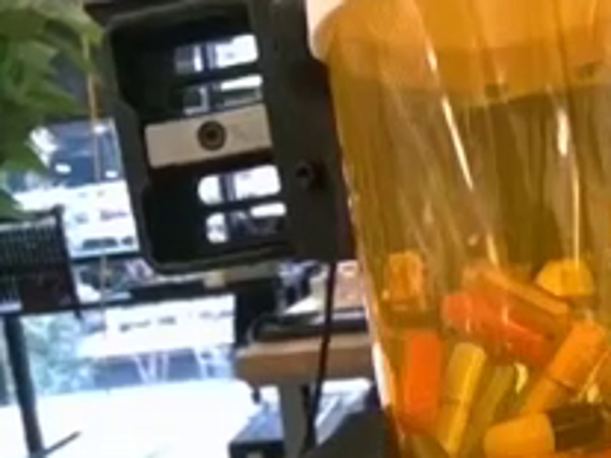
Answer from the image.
Judging by eye, the point at (66, 220) is 412.2 cm from the camera.
The point at (199, 16) sits 20.8 cm from the camera.
The depth of the point at (178, 344) is 428.6 cm.
Comparing how far the point at (157, 96) and the point at (10, 149) are from the camera, the farther is the point at (10, 149).
In camera coordinates, the point at (157, 190) has a depth of 21.2 cm.
The point at (202, 161) has a depth from the camera of 20.7 cm.
A straight line from the point at (178, 344) to the point at (202, 161) would be 414.4 cm long.
The distance separating the point at (66, 220) and the point at (10, 149) is roughly 375.1 cm.
